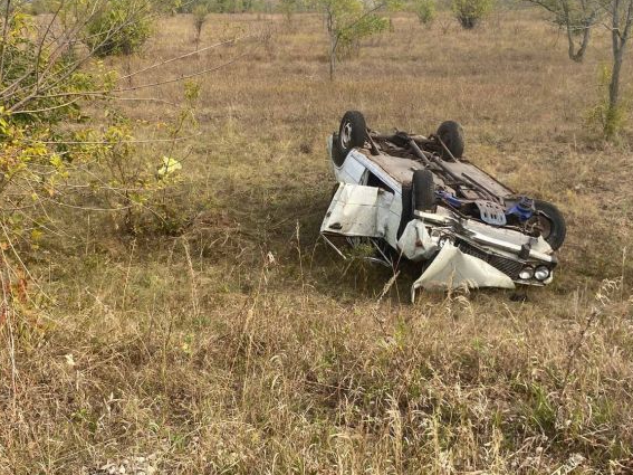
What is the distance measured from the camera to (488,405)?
292 cm

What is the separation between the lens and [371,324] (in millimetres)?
3868

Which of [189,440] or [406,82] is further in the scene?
[406,82]

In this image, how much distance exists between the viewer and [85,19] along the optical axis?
312 centimetres

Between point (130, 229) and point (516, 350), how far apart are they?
539 cm

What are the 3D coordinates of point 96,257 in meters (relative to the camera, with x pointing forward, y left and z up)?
(6.51, 2.53, -0.23)

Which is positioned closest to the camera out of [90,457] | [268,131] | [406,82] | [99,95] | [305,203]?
[90,457]

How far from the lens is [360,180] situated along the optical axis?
7.02 m

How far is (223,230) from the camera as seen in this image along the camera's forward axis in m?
7.60

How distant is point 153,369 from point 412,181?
3.67 meters

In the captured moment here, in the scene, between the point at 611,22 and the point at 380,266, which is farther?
the point at 611,22

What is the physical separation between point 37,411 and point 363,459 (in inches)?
63.8

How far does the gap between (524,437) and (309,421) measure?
1025mm

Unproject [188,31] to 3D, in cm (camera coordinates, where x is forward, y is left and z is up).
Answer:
(2880, 654, 1047)

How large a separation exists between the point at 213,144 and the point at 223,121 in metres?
1.74

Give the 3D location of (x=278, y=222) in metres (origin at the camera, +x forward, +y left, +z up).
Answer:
(8.05, 0.54, 0.21)

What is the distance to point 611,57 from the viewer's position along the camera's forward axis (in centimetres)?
2153

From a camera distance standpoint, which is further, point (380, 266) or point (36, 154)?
point (380, 266)

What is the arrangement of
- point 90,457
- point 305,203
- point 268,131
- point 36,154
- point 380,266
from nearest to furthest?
point 90,457, point 36,154, point 380,266, point 305,203, point 268,131

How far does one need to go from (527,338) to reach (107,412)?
2445 mm

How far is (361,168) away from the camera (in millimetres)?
7043

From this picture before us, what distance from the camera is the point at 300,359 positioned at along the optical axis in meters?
3.40

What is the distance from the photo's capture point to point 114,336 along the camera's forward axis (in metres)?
3.54
